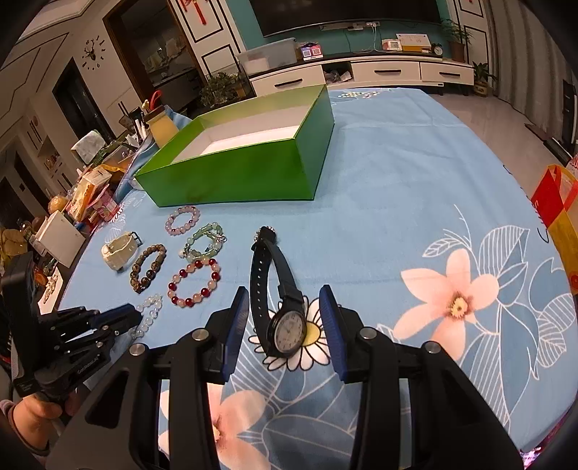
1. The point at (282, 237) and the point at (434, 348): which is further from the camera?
The point at (282, 237).
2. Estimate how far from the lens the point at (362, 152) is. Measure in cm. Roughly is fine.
27 cm.
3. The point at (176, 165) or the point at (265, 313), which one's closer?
The point at (265, 313).
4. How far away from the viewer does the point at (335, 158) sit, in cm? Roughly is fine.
27 cm.
